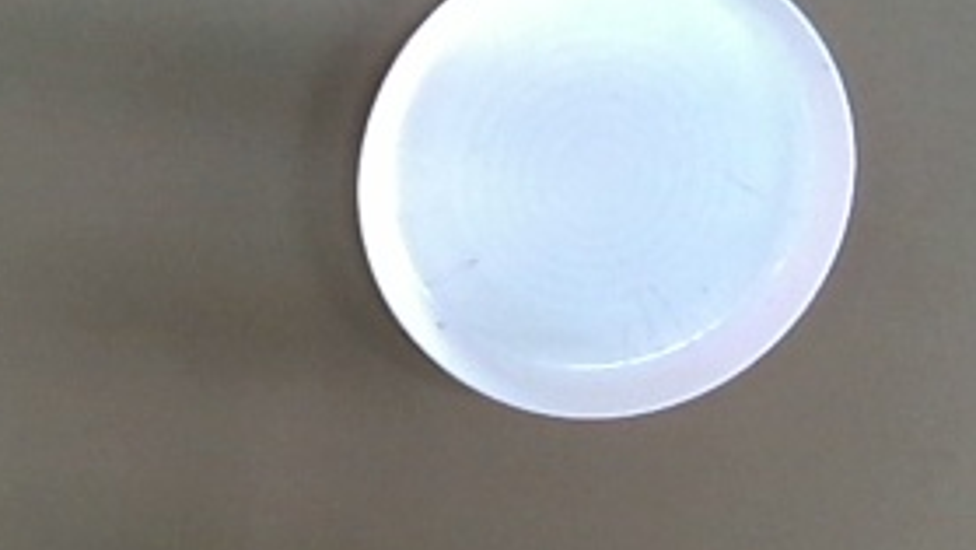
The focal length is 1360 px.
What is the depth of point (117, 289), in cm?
51.9
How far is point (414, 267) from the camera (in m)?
0.515
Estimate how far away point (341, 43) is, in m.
0.495
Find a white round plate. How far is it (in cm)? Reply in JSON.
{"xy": [613, 141], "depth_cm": 50.6}
